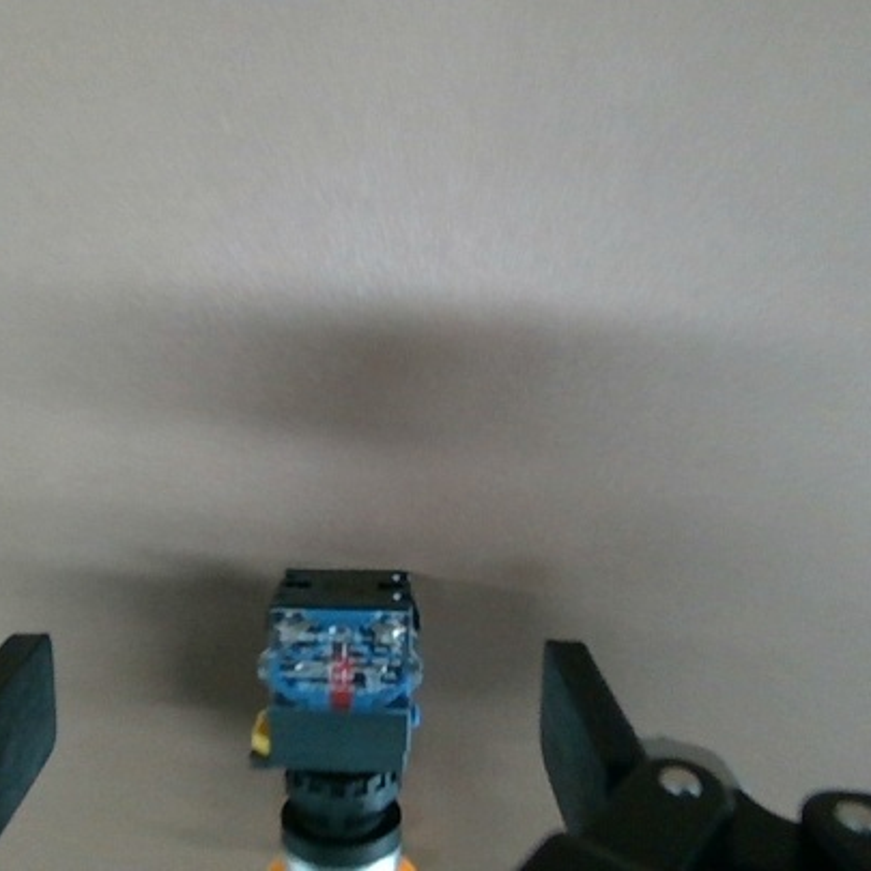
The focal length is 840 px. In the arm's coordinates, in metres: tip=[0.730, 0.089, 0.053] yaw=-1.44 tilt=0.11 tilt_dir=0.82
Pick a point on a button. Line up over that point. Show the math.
Button: at (338, 667)
Spot straight below the gripper: (315, 629)
Offset right in the image: about 0.005 m
Offset up in the image: about -0.007 m
Image right, in the arm's axes = (cos(yaw), sin(yaw)) = (cos(-1.44), sin(-1.44)) = (0.130, -0.991)
Image up, in the arm's axes = (-sin(yaw), cos(yaw)) = (0.991, 0.130)
Move = offset right * image right + offset up * image up = 0.005 * (0.130, -0.991) + (-0.007) * (0.991, 0.130) = (-0.006, -0.006) m
New position = tip + move = (0.730, 0.089) + (-0.006, -0.006) = (0.724, 0.083) m
Length of the move = sqrt((-0.006)^2 + (-0.006)^2) = 0.008 m
Lined up to begin with (within 0.02 m)? 0.008 < 0.02, so yes
